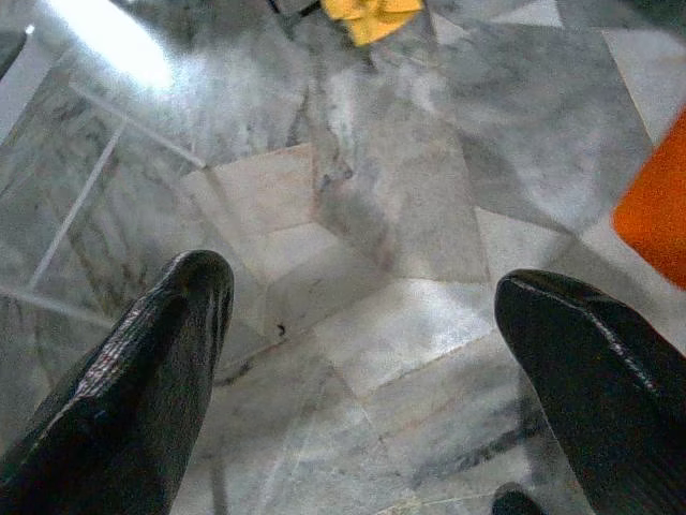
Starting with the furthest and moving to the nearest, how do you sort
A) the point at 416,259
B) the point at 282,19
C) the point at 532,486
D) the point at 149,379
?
the point at 282,19, the point at 416,259, the point at 532,486, the point at 149,379

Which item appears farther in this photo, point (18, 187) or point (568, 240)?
point (18, 187)

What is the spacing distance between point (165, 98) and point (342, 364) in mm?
837

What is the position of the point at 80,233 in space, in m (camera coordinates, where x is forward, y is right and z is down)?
(1.013, -0.622, -0.061)

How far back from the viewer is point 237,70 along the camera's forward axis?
1.069 meters

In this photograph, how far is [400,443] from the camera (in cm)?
66.4

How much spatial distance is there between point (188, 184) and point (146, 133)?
5.21 inches

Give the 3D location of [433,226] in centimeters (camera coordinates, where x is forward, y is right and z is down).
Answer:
(78.4, 15.9, -5.8)

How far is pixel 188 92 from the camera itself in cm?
109.1

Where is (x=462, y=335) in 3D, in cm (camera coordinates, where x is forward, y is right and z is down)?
(70.3, 19.0, 12.3)

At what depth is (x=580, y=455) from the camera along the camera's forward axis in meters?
0.073

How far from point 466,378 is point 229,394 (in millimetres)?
411

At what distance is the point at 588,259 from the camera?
68.8 cm

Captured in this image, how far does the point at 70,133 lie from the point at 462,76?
1028mm

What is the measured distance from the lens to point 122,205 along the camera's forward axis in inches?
39.60

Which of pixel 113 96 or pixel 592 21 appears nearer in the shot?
pixel 592 21

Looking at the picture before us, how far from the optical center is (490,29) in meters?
0.906

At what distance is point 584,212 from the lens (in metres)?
0.724

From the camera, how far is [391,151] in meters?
0.859

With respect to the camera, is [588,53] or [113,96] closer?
[588,53]

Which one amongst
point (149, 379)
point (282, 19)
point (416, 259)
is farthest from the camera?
point (282, 19)

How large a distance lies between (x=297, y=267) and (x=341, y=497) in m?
0.396

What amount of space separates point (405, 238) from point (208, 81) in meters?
0.680
